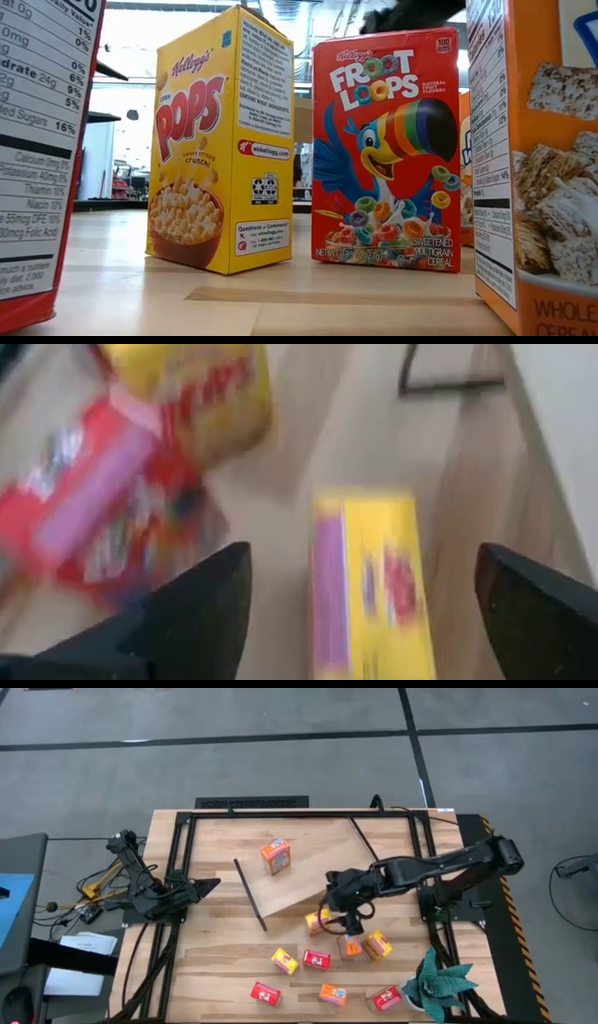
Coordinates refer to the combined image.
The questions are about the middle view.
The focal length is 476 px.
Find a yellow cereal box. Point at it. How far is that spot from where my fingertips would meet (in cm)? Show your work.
Where the fingertips would meet: pixel (366, 563), depth ~ 10.9 cm
Yellow cereal box: pixel (376, 600), depth ~ 16.6 cm
Forward = object depth - fingertip depth = 16.6 - 10.9 = 5.7 cm
Right of the fingertips ~ 0.9 cm
Down from the fingertips ~ 2.2 cm
Straight-line distance = sqrt(forward**2 + right**2 + down**2) = sqrt(5.7**2 + 0.9**2 + 2.2**2) = 6.2 cm
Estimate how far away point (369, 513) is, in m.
0.181
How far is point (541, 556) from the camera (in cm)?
28.5
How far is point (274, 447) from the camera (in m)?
0.315
